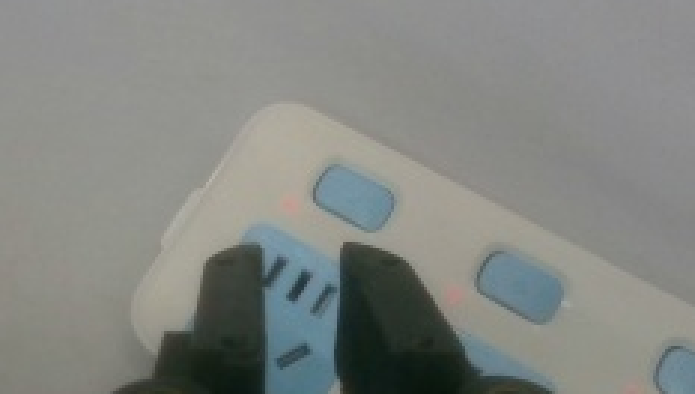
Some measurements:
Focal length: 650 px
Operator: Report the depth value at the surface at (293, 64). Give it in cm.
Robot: 19.8 centimetres from the camera.
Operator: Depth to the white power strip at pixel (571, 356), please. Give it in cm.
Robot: That's 14.7 centimetres.
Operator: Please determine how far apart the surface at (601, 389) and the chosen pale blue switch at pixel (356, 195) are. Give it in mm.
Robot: Just about 67 millimetres.
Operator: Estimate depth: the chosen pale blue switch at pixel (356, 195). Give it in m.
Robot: Depth: 0.155 metres.
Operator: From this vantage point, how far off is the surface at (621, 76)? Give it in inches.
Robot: Approximately 8.1 inches.
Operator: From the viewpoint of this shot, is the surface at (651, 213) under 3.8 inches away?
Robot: No
